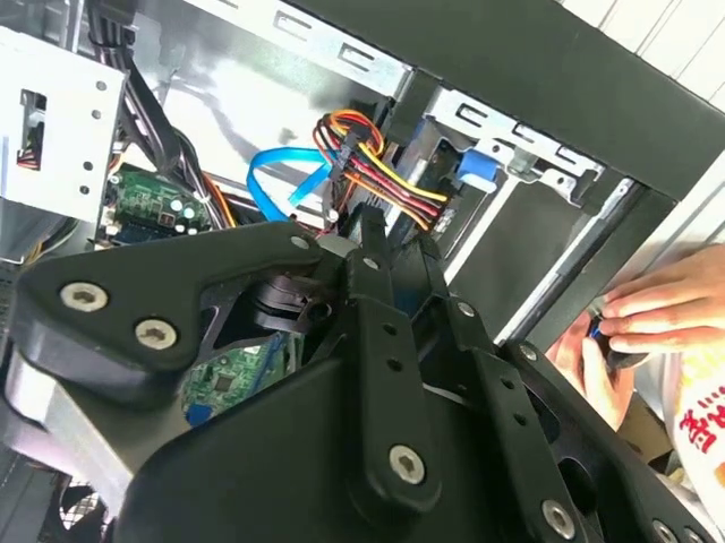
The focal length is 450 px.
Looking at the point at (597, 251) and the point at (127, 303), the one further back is the point at (597, 251).
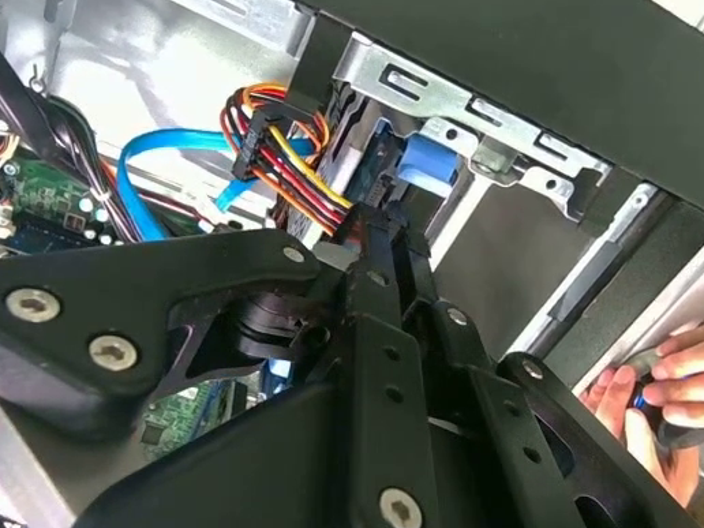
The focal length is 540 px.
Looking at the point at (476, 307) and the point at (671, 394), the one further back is the point at (671, 394).
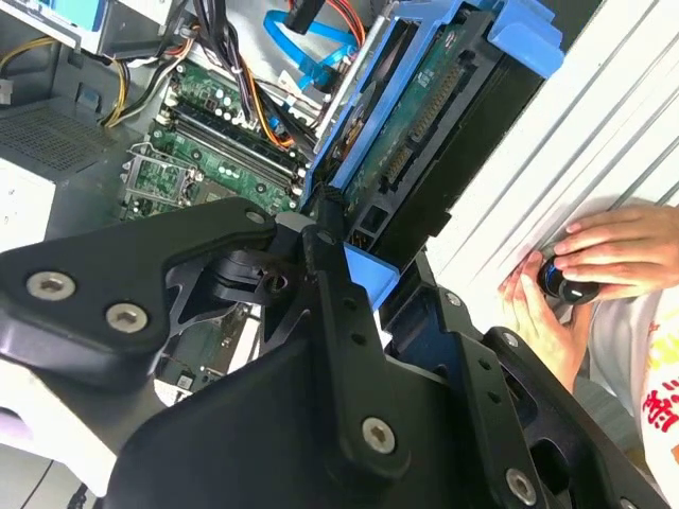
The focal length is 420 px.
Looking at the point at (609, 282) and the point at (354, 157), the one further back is the point at (609, 282).
